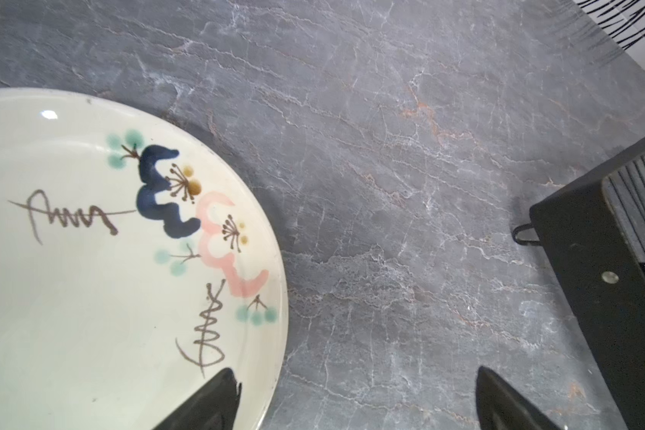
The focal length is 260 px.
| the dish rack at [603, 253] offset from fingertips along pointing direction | 8.2 cm. |
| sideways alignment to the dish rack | 16.2 cm right. |
